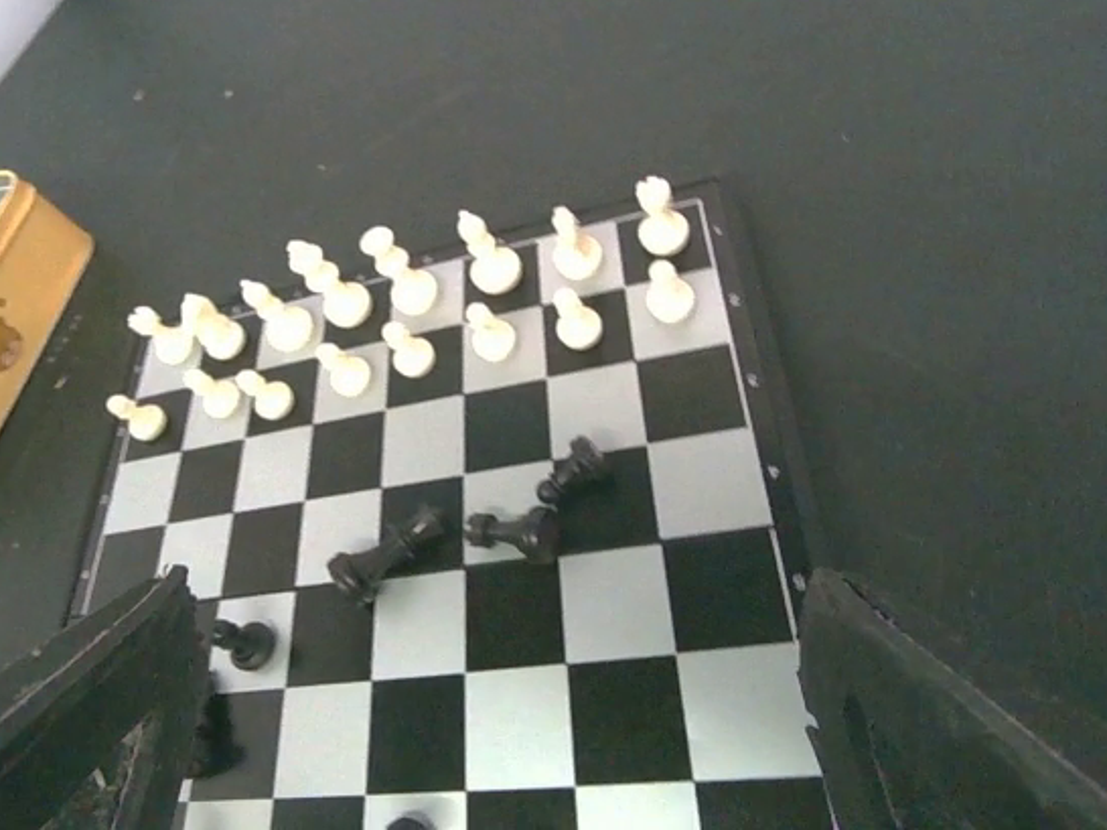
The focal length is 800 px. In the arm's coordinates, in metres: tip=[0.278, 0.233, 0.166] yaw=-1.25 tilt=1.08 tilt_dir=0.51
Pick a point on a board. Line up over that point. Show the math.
Board: pixel (613, 686)
Spot straight below the gripper: (681, 761)
Error right in the image ≈ -0.016 m
Error up in the image ≈ 0.019 m
Image right, in the arm's axes = (cos(yaw), sin(yaw)) = (cos(-1.25), sin(-1.25)) = (0.315, -0.949)
Image up, in the arm's axes = (-sin(yaw), cos(yaw)) = (0.949, 0.315)
Move = error right * image right + error up * image up = -0.016 * (0.315, -0.949) + 0.019 * (0.949, 0.315) = (0.013, 0.021) m
New position = tip + move = (0.278, 0.233) + (0.013, 0.021) = (0.291, 0.254) m
Distance to move = sqrt(0.013^2 + 0.021^2) = 0.025 m
Lined up before moving (within 0.02 m)? 0.025 >= 0.02, so no
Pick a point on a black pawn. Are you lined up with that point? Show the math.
Black pawn: pixel (536, 534)
Spot straight below the gripper: (681, 761)
Error right in the image ≈ -0.032 m
Error up in the image ≈ 0.060 m
Image right, in the arm's axes = (cos(yaw), sin(yaw)) = (cos(-1.25), sin(-1.25)) = (0.315, -0.949)
Image up, in the arm's axes = (-sin(yaw), cos(yaw)) = (0.949, 0.315)
Move = error right * image right + error up * image up = -0.032 * (0.315, -0.949) + 0.060 * (0.949, 0.315) = (0.047, 0.049) m
New position = tip + move = (0.278, 0.233) + (0.047, 0.049) = (0.325, 0.282) m
Distance to move = sqrt(0.047^2 + 0.049^2) = 0.068 m
Lined up (within 0.02 m)? 0.068 >= 0.02, so no
